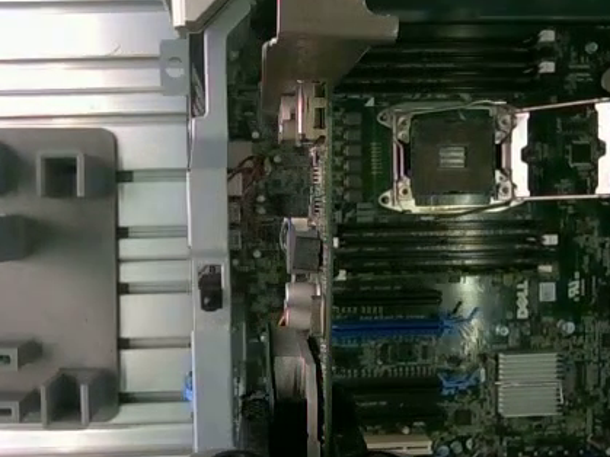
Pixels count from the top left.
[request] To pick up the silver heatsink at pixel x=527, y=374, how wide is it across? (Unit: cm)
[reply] 4.5 cm
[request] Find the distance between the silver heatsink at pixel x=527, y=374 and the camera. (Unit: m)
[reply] 0.395 m
